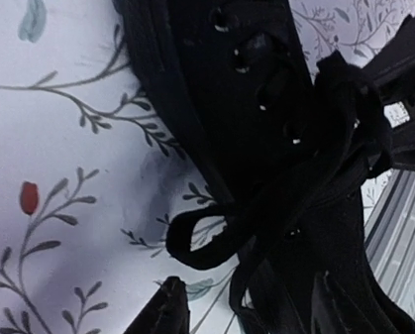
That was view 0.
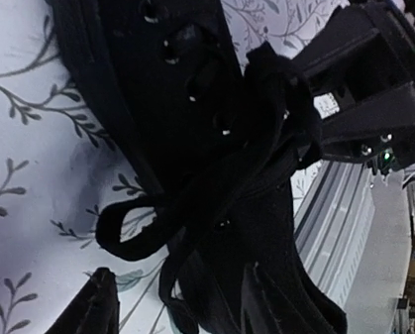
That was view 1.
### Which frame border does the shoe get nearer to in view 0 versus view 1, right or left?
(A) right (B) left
(A)

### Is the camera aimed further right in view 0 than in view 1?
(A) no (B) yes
(A)

